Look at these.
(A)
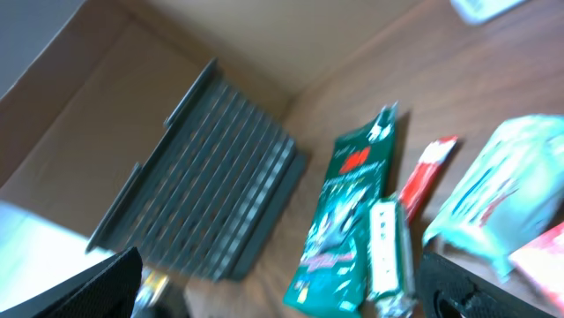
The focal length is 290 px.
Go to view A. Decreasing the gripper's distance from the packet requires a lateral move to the right.
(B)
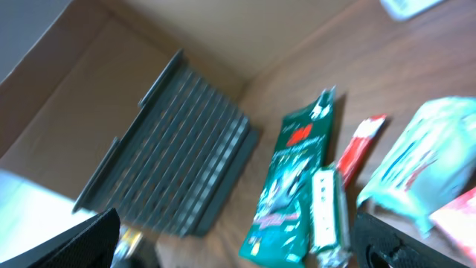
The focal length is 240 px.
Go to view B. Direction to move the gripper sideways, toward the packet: right.
